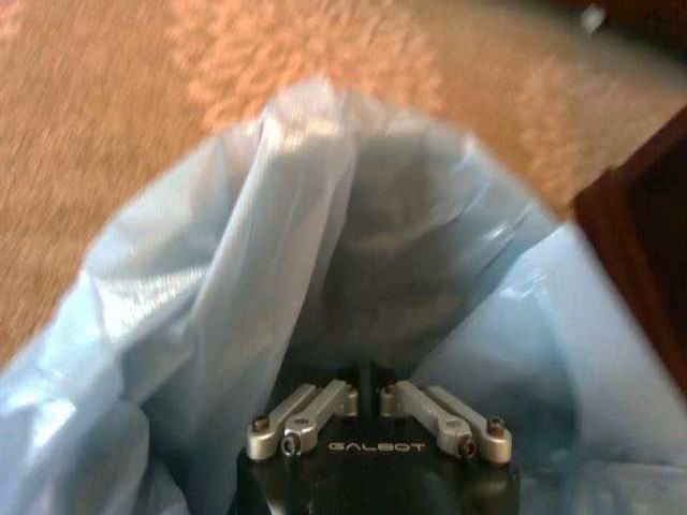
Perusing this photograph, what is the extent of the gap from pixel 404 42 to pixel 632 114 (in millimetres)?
537

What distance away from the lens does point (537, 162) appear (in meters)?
0.614

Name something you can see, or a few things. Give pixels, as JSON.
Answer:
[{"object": "bag", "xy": [269, 247]}]

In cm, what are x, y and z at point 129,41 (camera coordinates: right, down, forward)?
(-30.3, -22.8, 47.8)

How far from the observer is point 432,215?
179 millimetres

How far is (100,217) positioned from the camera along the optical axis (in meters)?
0.381

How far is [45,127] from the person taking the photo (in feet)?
1.318

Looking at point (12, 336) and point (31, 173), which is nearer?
point (12, 336)

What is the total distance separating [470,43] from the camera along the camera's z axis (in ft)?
2.288

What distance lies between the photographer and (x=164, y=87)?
1.530ft

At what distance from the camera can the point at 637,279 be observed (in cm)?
48.4

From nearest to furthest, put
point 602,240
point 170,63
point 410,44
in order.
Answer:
point 170,63, point 602,240, point 410,44

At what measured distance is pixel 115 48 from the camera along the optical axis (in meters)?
0.468

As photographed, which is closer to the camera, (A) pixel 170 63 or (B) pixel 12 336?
(B) pixel 12 336

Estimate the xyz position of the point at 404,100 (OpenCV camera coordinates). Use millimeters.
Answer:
(93, -203, 585)

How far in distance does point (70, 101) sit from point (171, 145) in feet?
0.402

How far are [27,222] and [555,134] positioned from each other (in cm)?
79.9

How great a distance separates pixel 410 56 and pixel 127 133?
46.4cm
